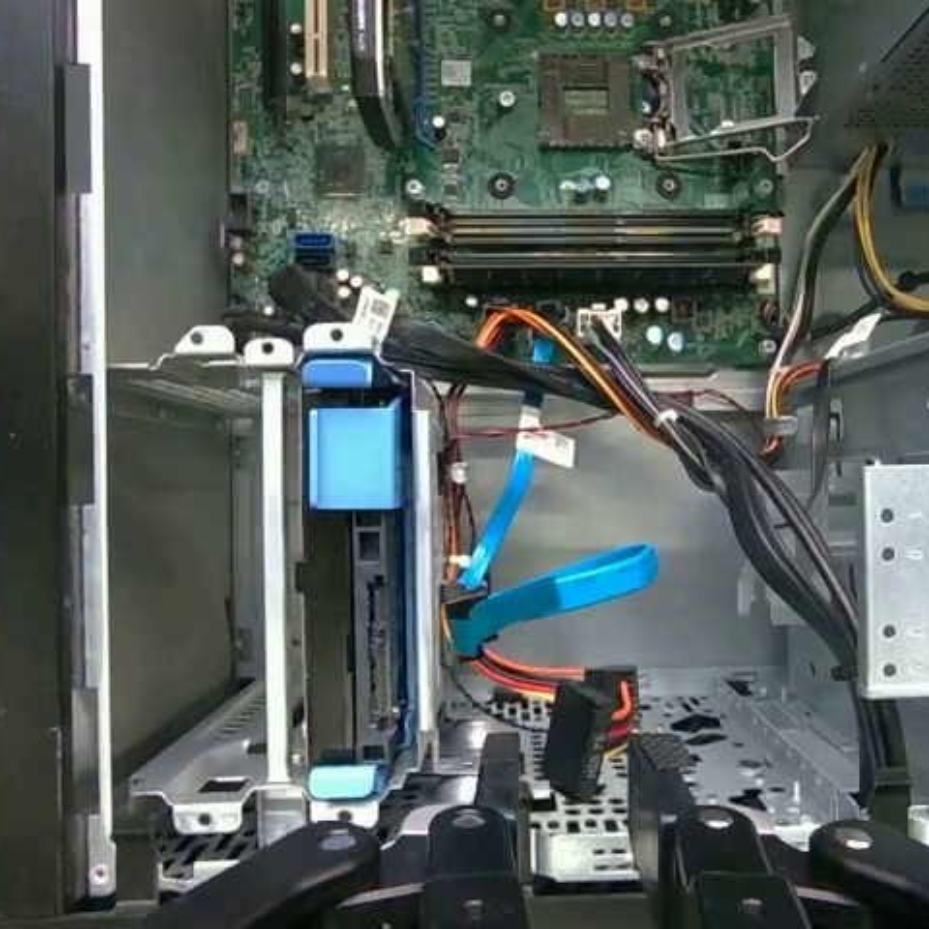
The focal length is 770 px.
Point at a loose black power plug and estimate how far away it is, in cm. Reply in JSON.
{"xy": [573, 719], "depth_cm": 17.9}
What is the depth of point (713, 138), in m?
0.331
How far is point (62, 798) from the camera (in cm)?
18.1
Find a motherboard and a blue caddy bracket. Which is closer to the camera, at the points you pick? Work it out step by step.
Motherboard: pixel (552, 136), depth ≈ 34.1 cm
Blue caddy bracket: pixel (345, 453), depth ≈ 19.8 cm
Depths: 19.8 < 34.1
Answer: blue caddy bracket
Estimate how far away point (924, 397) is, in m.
0.231
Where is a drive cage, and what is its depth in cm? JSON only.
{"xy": [206, 755], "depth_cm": 22.7}
